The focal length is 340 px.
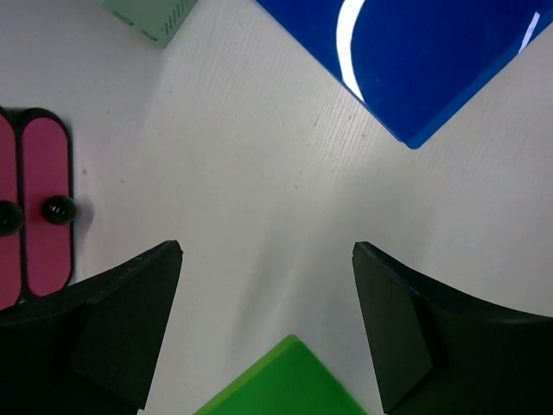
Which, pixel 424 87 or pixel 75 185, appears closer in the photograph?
pixel 424 87

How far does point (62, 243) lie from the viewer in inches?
13.72

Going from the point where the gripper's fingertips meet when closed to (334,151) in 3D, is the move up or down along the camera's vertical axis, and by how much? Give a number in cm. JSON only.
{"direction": "up", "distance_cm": 7.1}

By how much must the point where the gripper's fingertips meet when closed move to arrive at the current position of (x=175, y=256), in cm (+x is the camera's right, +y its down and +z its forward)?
(-3.9, 0.3, -0.3)

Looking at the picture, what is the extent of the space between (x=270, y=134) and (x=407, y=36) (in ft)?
0.466

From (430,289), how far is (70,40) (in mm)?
410

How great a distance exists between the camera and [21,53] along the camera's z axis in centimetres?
35.6

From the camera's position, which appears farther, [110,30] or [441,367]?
[110,30]

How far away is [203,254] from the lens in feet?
1.121

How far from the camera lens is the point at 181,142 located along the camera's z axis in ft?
1.090

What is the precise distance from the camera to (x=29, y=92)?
359 millimetres

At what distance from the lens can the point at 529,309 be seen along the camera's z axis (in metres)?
0.287

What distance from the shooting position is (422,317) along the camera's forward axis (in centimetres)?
7.8

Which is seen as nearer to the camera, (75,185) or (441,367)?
(441,367)

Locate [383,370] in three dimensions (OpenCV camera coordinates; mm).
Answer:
(34, 51, 109)

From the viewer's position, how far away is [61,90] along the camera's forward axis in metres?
0.351

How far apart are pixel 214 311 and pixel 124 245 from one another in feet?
0.392

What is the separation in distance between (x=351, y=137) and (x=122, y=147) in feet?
0.754

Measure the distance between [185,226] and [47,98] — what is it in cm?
20.4

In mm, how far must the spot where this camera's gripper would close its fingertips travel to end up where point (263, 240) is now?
179

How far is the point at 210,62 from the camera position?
317 mm

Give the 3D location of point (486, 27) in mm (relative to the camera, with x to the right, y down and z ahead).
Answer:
(168, -149, 270)

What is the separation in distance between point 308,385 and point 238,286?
0.119 m

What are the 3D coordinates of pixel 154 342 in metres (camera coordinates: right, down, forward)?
(-0.045, 0.047, 0.120)

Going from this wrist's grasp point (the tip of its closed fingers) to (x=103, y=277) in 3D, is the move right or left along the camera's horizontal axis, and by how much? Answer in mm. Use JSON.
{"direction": "left", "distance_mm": 47}

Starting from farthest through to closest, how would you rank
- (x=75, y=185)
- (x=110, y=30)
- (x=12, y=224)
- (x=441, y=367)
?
(x=75, y=185)
(x=110, y=30)
(x=12, y=224)
(x=441, y=367)

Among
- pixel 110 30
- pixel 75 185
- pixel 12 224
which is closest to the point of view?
pixel 12 224
